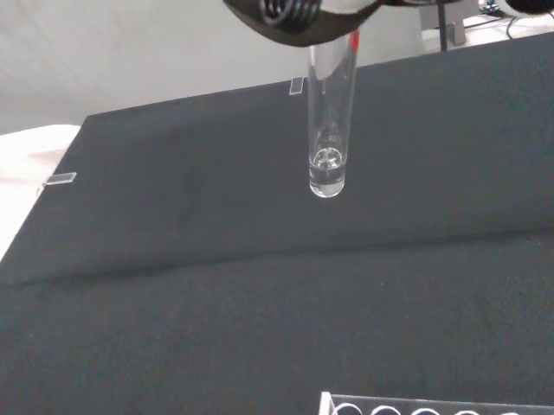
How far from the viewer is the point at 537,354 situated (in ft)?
1.312

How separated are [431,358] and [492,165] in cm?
23.2

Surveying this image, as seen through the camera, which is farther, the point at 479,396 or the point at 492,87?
the point at 492,87

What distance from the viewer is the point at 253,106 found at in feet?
2.447

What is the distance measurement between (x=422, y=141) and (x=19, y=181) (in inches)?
43.12

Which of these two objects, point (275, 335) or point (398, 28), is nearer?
point (275, 335)

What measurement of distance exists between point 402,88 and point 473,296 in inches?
13.06

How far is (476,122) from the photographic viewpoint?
603mm

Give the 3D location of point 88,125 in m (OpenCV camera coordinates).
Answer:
(-0.295, -0.128, 0.823)

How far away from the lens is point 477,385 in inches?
15.54

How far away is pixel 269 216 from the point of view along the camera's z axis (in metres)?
0.578

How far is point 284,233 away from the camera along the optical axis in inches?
21.82

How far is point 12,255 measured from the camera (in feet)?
2.104

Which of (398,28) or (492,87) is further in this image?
(398,28)

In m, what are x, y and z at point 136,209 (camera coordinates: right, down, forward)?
(-0.174, 0.002, 0.644)

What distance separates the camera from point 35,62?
1461 millimetres

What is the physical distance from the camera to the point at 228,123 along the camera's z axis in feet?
2.398

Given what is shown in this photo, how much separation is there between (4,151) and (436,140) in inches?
50.50

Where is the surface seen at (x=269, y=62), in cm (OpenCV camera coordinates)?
(-2.6, -39.2, 142.0)

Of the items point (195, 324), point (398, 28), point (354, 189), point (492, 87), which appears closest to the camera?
point (195, 324)

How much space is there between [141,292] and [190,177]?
0.176m

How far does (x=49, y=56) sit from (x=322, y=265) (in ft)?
4.068

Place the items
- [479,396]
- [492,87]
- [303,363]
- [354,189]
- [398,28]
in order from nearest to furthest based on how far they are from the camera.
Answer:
[479,396], [303,363], [354,189], [492,87], [398,28]
